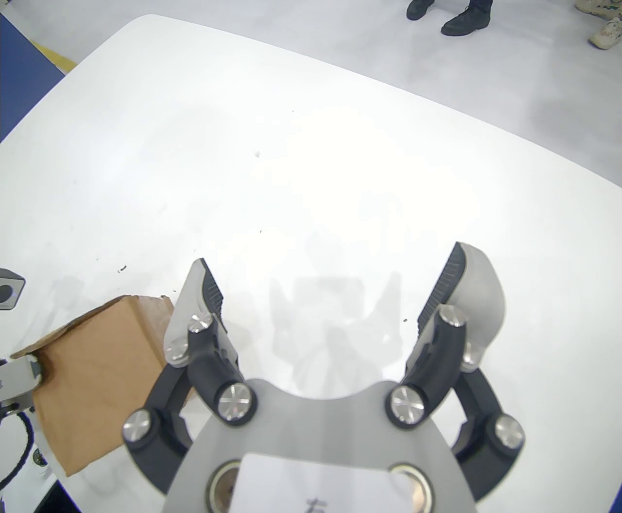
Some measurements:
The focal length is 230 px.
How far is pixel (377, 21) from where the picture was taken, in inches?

Looks like 54.1 in.

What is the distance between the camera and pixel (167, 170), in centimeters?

30.3 cm.

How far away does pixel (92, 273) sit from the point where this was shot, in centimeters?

Looks like 26.4 cm.

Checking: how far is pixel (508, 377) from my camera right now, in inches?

7.4 in.

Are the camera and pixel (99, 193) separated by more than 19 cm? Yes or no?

Yes.

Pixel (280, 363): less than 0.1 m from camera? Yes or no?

No.

